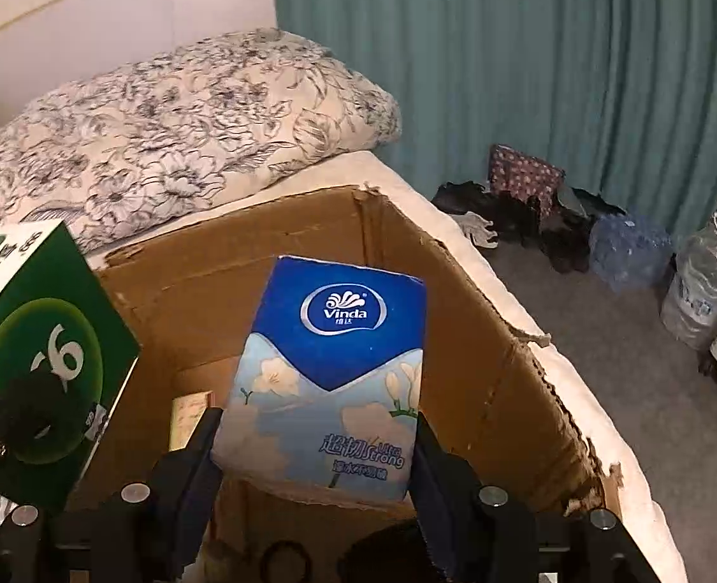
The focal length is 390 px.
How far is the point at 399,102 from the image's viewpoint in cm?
140.1

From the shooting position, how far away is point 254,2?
0.953 metres

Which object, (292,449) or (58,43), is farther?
(58,43)

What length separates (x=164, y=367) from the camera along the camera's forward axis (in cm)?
32.8

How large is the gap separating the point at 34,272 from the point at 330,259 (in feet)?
0.809

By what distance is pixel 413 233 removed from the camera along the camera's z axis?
0.788ft

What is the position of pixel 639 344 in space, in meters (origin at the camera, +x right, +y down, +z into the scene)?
(1.017, 0.165, 1.142)

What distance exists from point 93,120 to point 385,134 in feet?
1.987

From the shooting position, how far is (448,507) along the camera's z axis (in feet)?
0.235

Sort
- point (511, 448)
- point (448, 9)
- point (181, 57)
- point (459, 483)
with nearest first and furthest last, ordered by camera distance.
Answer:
point (459, 483)
point (511, 448)
point (181, 57)
point (448, 9)

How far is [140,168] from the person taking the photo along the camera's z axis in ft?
1.748

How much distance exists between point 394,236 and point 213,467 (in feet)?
0.693

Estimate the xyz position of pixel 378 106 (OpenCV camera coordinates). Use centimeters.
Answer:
(4.9, -37.5, 74.1)

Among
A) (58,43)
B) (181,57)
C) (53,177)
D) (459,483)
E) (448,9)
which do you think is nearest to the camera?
(459,483)

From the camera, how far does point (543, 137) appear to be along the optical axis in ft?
5.600

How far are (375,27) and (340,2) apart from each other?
15.7 cm

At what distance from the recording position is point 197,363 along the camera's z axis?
13.81 inches

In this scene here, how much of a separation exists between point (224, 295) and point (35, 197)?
447mm

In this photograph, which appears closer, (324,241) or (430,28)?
(324,241)

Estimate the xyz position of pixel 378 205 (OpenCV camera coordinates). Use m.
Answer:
(0.015, -0.062, 0.279)

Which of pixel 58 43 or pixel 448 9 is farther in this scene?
pixel 448 9

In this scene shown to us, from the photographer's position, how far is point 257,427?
0.091 meters

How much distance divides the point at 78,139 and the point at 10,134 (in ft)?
0.641
